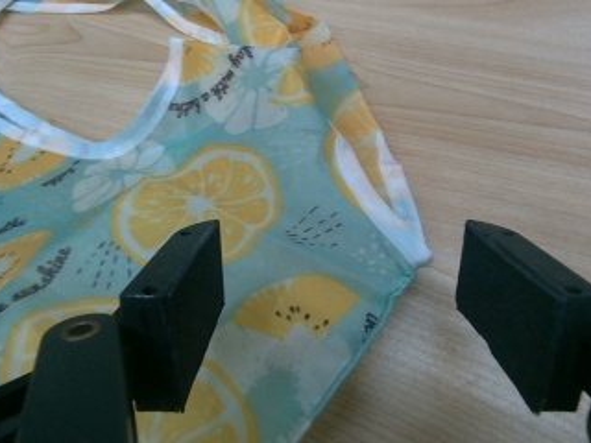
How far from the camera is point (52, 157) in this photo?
0.603ft

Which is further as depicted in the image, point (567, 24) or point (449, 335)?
point (567, 24)

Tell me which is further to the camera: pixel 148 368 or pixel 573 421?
pixel 573 421

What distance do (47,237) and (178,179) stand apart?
0.189ft

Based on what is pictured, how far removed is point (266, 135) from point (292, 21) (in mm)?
65

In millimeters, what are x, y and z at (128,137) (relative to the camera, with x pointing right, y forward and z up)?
(-74, 180, 37)

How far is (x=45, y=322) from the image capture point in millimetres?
129

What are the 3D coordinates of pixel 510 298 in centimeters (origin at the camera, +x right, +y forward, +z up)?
(4.1, 7.6, -1.5)

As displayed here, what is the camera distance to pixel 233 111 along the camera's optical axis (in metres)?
0.171

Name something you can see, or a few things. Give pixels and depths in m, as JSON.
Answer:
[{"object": "bag", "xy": [194, 194], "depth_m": 0.160}]

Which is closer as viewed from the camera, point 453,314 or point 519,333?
point 519,333

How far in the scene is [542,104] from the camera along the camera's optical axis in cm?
14.9

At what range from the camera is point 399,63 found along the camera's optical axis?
0.556ft

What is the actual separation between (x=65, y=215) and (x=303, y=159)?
4.04 inches

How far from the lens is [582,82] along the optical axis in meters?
0.150

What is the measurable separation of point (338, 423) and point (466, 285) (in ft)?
0.189

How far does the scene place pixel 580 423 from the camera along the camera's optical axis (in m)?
0.105

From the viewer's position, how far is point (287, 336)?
4.08 inches
